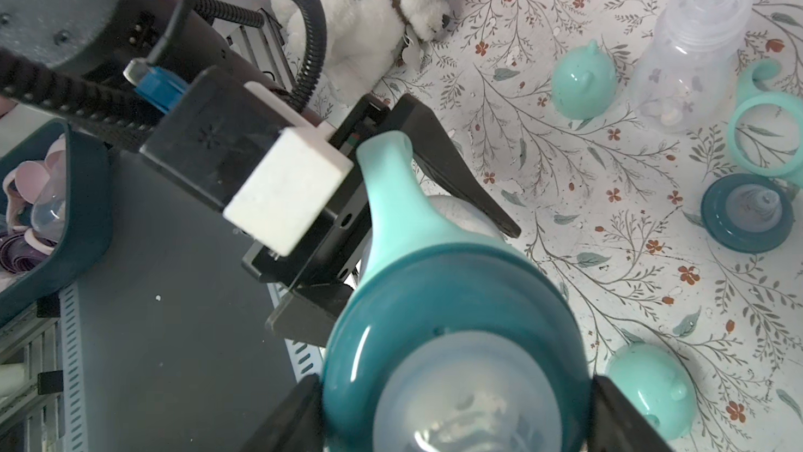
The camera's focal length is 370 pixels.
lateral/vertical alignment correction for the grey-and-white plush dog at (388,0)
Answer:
8.4 cm left, then 8.3 cm up
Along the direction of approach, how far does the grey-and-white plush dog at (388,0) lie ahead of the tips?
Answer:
42.1 cm
